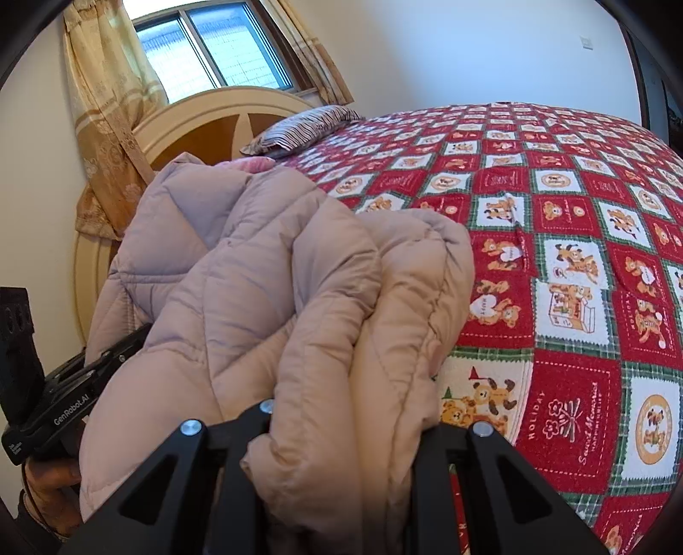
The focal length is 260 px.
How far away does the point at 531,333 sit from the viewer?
0.157 metres

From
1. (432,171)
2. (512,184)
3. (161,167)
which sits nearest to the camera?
(512,184)

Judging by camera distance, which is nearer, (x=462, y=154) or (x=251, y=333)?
(x=251, y=333)

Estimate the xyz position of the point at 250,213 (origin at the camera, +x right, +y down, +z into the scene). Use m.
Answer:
(-0.046, -0.043, 0.136)

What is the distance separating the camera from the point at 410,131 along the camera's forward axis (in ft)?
2.226

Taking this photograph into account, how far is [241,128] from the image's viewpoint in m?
1.107

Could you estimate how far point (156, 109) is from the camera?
0.750 m

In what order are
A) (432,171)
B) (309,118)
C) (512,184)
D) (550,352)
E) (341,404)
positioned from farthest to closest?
(309,118) → (432,171) → (512,184) → (550,352) → (341,404)

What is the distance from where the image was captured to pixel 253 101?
1103 millimetres

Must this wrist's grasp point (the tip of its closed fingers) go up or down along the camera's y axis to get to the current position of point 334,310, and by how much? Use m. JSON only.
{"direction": "up", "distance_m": 0.030}

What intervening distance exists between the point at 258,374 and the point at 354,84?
88.99 inches

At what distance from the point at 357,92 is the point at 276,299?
2212 mm

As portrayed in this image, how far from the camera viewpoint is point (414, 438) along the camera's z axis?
61 mm

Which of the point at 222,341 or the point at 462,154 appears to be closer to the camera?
the point at 222,341

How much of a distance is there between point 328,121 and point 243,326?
1.329m

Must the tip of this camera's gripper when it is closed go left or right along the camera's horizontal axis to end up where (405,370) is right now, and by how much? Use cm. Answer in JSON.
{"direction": "right", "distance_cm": 2.1}

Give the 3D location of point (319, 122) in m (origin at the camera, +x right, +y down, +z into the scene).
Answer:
(-0.067, -0.824, 1.085)

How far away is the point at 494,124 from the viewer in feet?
1.709

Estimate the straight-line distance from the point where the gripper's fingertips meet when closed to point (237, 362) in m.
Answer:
0.050

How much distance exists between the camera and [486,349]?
170 mm

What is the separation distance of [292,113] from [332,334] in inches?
65.12

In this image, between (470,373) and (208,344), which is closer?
(208,344)

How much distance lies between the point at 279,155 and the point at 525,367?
119.7cm

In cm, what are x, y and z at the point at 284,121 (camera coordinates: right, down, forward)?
(-24.0, -84.4, 108.9)

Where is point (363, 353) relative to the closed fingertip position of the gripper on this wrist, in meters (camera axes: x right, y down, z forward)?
(0.009, -0.017, -0.048)

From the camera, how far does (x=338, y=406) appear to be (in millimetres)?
65
